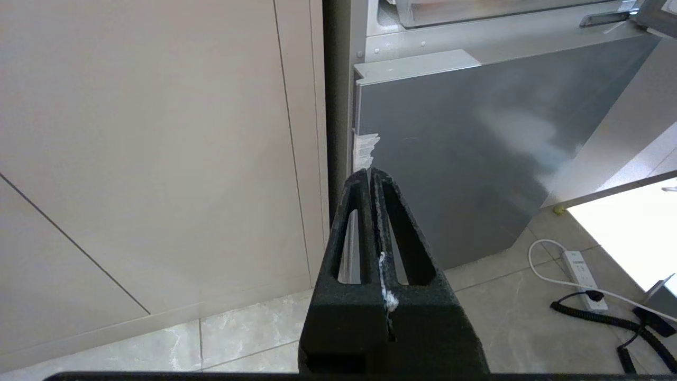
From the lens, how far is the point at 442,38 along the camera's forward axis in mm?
564

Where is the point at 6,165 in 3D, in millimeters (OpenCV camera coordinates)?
(-492, -42, 497)

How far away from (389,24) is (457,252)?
76.6 cm

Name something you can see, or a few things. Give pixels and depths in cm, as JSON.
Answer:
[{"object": "tape scraps", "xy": [364, 148], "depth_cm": 60.0}]

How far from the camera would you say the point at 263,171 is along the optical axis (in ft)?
2.214

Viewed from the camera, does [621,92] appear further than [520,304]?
No

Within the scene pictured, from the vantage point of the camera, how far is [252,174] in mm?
672

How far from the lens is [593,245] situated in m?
1.220

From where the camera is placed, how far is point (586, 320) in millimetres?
1040

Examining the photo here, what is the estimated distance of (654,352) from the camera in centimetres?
97.6

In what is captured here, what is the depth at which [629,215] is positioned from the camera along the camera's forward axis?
131.3 centimetres

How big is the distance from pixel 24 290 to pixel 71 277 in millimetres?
92

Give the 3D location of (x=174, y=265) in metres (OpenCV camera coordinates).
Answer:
(-0.390, 0.169, 0.802)

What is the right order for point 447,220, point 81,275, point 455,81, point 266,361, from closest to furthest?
1. point 455,81
2. point 81,275
3. point 447,220
4. point 266,361

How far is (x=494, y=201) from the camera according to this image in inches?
35.54

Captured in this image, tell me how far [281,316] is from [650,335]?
1.103 metres

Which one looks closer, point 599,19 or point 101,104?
point 101,104

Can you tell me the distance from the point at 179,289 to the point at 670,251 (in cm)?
164.2
